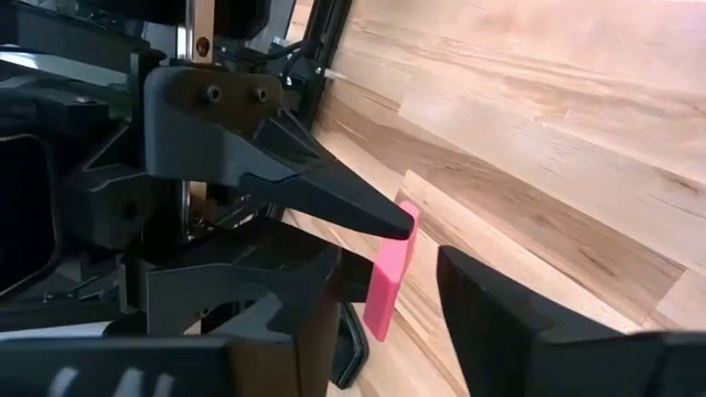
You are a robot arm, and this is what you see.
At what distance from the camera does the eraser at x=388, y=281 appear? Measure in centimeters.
11.8 centimeters
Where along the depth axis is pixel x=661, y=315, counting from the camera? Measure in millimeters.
201 millimeters
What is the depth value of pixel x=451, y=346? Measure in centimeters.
31.0 centimeters
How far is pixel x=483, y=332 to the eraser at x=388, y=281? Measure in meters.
0.047 meters
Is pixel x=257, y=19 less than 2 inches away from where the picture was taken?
no
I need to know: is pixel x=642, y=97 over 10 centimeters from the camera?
yes
